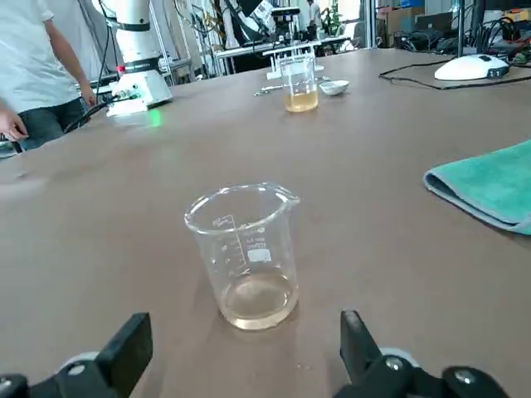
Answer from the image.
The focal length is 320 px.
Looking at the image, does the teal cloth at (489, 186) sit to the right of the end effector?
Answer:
yes
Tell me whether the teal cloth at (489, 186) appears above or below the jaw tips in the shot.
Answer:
above
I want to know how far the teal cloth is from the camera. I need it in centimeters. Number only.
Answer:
27
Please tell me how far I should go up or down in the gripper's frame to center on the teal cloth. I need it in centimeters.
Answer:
up: 5
